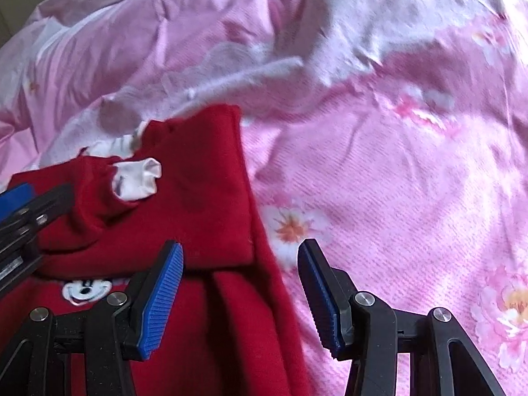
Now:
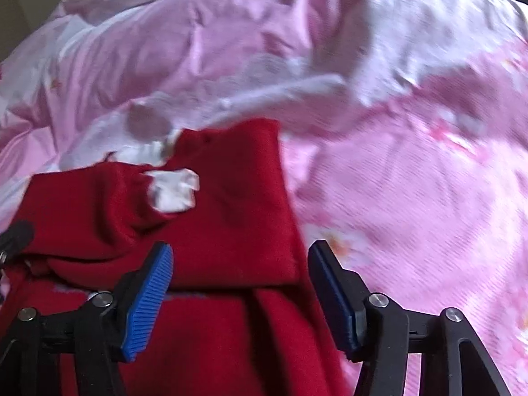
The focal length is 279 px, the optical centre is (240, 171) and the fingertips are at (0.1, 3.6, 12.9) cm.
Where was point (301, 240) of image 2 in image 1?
[260, 221]
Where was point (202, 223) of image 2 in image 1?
[163, 209]
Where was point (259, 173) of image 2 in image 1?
[219, 158]
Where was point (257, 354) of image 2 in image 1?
[212, 337]
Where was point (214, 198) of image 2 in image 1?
[175, 185]
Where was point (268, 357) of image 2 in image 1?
[226, 340]
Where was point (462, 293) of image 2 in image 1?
[433, 272]
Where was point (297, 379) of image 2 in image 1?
[253, 362]
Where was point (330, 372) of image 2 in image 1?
[288, 355]
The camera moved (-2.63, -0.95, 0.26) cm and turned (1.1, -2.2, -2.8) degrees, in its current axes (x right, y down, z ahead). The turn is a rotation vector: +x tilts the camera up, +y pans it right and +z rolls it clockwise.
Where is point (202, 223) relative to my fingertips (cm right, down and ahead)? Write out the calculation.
Same point in image 1: (163, 209)
Lens distortion: small
Without the rotation = (163, 209) rotated by (-1.1, 2.2, 2.8) degrees = (172, 211)
Parallax in x = 172 - 202 = -30 px
Pixels from centre = 172 - 240 = -68 px
Depth = (focal length · move right - pixels from centre · move ahead) / parallax = (279 · (-2.63) - (-68) · 0.26) / (-30) = (-733.77 - (-17.68)) / (-30) = -716.09 / (-30) = 23.9 cm
Right of the camera ≈ -3.3 cm
Down from the camera ≈ 4.6 cm
Offset = (right, down, depth) - fingertips = (-3.3, 4.6, 23.9) - (0.1, 3.6, 12.9) = (-3.4, 1.0, 11.0) cm
Between the fingers? no
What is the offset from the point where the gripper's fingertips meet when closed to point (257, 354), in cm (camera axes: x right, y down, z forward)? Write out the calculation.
Same point in image 1: (212, 337)
Lens distortion: too large to triangulate
Depth ≈ 15.3 cm
Right of the camera ≈ 1.1 cm
Down from the camera ≈ 12.0 cm
Offset = (right, down, depth) - fingertips = (1.1, 12.0, 15.3) - (0.1, 3.6, 12.9) = (1.0, 8.4, 2.4) cm
Between the fingers? no
